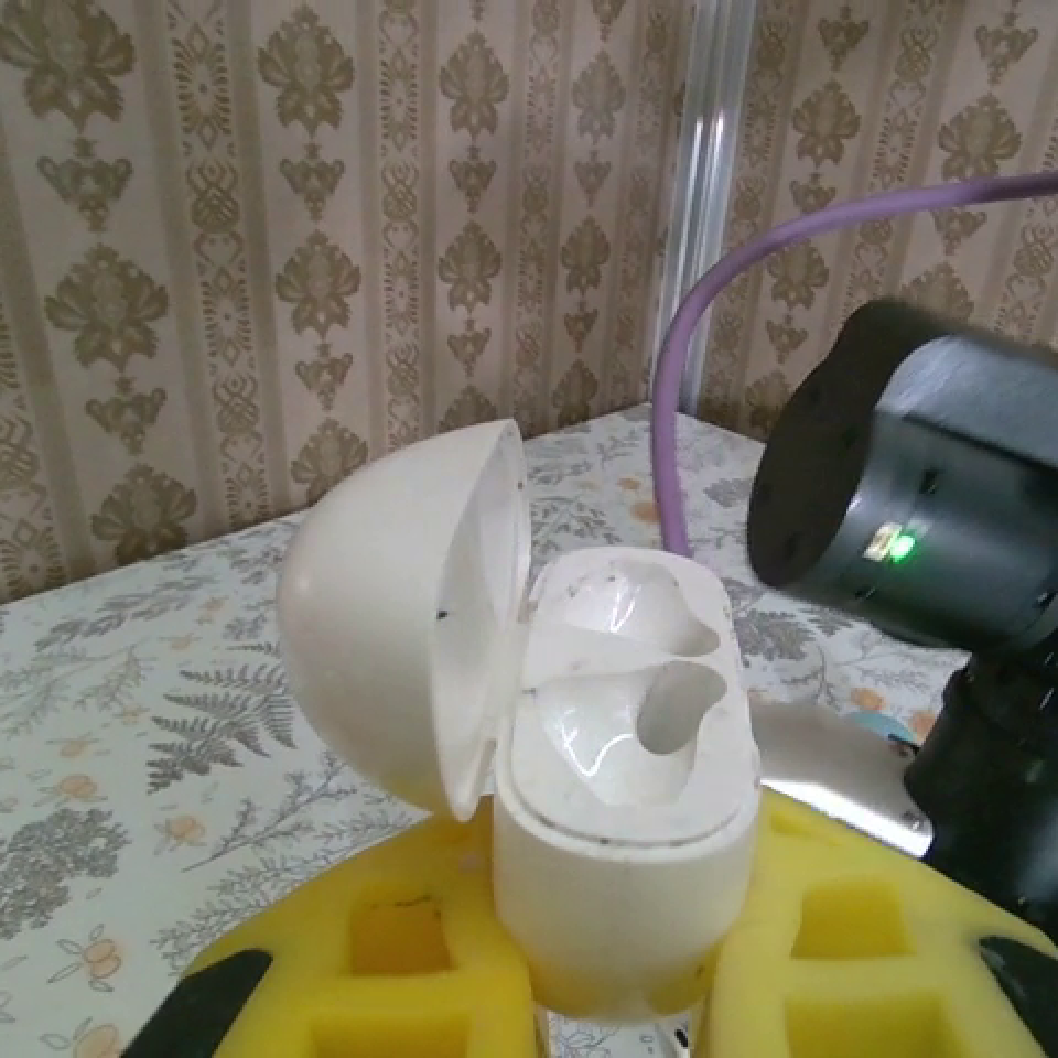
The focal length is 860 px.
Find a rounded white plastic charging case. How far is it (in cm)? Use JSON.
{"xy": [622, 772], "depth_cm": 6.6}
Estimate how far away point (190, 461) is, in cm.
57.7
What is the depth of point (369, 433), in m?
0.685
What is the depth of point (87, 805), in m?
0.375
